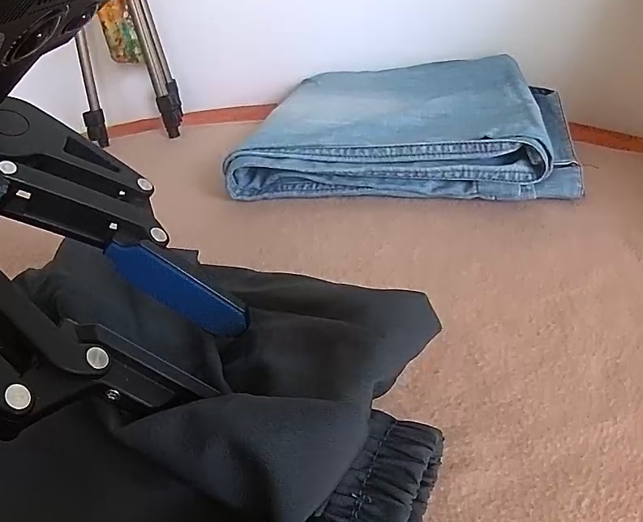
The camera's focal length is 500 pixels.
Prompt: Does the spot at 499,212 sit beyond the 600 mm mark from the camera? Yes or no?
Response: No.

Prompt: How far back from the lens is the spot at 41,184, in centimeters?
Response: Roughly 13.8 cm from the viewpoint.

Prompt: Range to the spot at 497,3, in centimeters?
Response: Looks like 46.8 cm.

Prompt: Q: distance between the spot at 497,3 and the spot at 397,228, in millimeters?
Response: roughly 340 mm

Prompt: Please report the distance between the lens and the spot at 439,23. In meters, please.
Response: 0.499 m from the camera.

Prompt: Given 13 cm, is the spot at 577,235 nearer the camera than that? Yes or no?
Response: No.

